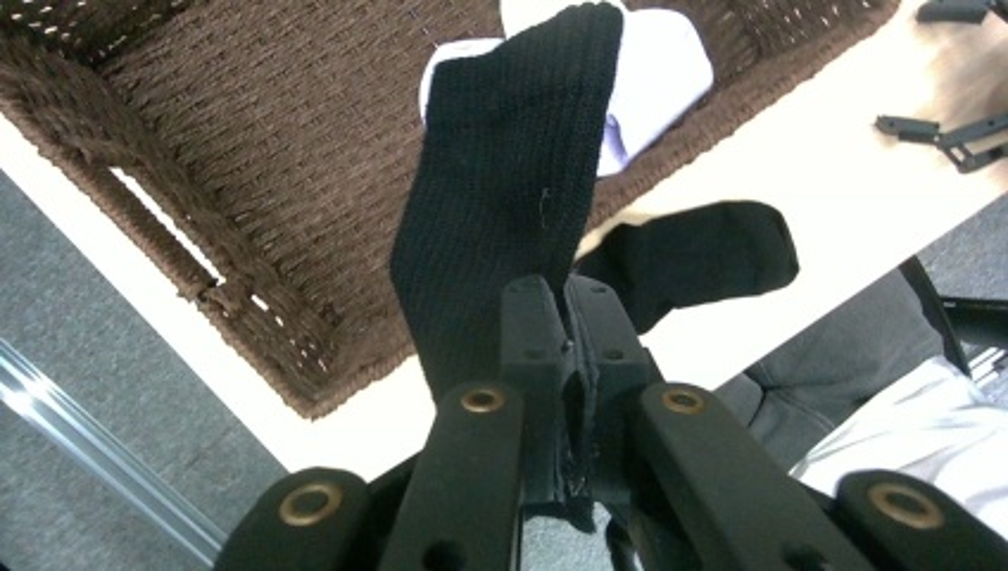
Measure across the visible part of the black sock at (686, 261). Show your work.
Real span ≈ 7.7 cm
Edges: (671, 216), (701, 304)
Span in pixels = √((701 - 671)² + (304 - 216)²) = 93 px
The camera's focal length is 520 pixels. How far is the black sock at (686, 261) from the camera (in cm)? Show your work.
Distance from the camera = focal length · real span / span in pixels = 520 · 7.7 / 93 = 43.1 cm
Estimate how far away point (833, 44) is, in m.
0.268
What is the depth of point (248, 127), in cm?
34.6
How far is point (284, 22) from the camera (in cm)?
33.5
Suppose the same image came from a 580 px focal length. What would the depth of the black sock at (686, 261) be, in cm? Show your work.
Distance from the camera = focal length · real span / span in pixels = 580 · 7.7 / 93 = 48.0 cm
